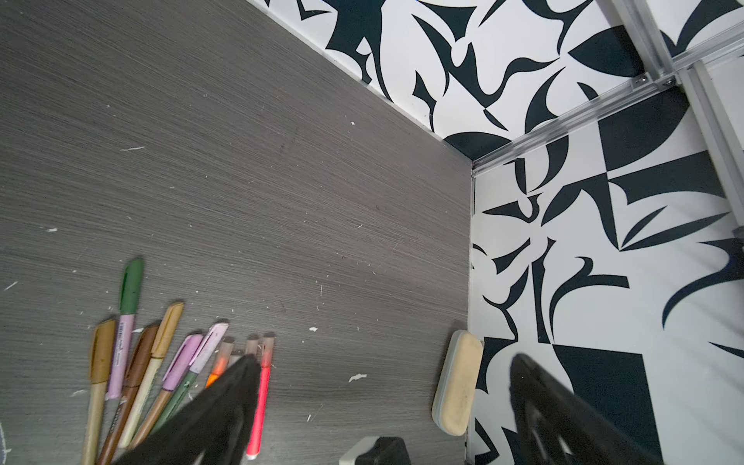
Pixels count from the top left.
The tan oblong eraser at <455, 390> measures 7.3 cm across.
